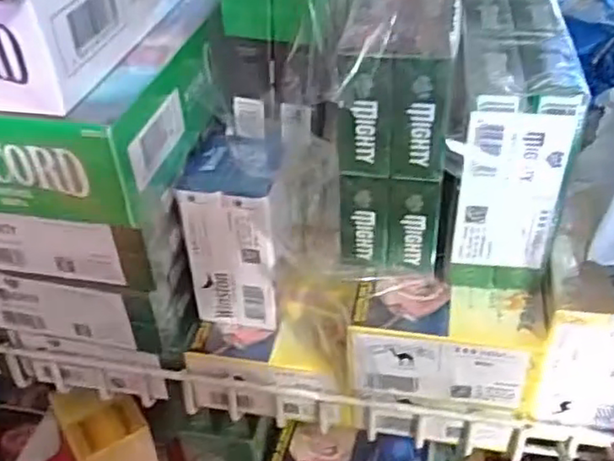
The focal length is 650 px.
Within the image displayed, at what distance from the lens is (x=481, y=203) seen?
27.3cm

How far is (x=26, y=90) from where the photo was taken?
242 mm

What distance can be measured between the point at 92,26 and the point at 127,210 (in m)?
0.072

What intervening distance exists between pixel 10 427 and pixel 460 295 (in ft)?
1.234

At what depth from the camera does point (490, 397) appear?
0.985 feet

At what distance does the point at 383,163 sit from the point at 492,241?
2.38 inches

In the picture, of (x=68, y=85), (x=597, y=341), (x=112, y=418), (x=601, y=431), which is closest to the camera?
(x=68, y=85)

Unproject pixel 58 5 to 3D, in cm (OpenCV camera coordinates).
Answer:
(-8.7, -7.9, 23.5)

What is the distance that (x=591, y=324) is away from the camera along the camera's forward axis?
0.276m

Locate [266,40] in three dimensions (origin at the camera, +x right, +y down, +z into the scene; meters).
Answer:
(-0.018, -0.086, 0.297)

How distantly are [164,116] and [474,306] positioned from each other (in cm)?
16.2

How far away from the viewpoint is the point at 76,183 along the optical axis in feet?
0.859

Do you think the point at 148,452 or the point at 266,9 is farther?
the point at 148,452

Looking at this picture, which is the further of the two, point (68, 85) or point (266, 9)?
point (266, 9)

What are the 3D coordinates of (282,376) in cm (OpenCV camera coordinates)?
(-1.2, 7.5, 33.6)

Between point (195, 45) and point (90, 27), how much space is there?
0.062 metres

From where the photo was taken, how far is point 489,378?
0.292 metres

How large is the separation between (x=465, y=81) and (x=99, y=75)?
0.146 meters

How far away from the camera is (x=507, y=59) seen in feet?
0.865

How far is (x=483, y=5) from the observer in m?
0.313

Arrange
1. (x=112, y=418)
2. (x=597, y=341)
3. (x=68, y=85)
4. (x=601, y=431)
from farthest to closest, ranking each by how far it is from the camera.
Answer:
(x=112, y=418) → (x=601, y=431) → (x=597, y=341) → (x=68, y=85)

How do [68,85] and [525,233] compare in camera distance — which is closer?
[68,85]

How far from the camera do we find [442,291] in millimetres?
304
